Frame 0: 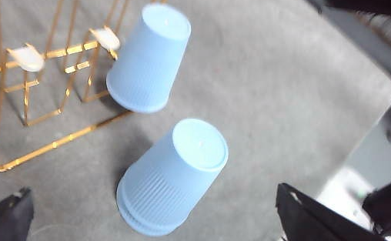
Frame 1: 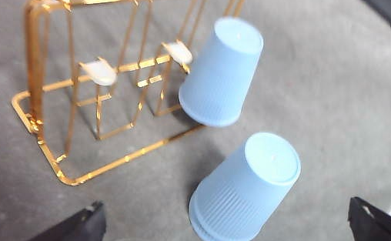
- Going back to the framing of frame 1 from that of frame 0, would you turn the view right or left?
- Left.
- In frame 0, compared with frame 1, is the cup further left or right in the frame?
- Left.
